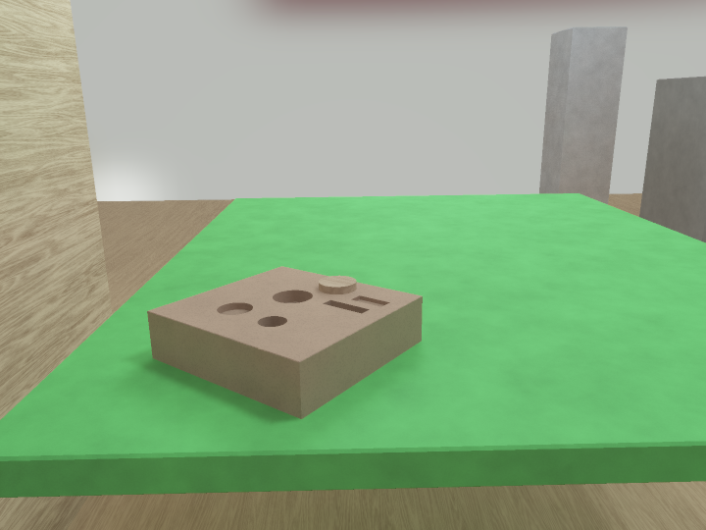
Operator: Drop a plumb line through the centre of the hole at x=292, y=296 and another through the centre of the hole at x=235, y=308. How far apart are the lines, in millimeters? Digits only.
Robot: 54
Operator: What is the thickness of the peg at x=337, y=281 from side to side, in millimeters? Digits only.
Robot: 35
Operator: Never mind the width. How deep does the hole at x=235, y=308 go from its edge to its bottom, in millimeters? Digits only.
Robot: 6
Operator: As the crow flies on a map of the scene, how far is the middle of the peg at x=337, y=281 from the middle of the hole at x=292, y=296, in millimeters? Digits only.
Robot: 45
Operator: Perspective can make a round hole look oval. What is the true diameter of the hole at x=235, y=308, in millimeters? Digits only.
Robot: 30
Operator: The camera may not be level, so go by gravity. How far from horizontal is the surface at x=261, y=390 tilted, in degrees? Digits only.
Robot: 90
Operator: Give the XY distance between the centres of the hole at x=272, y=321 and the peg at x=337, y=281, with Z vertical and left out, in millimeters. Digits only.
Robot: 95
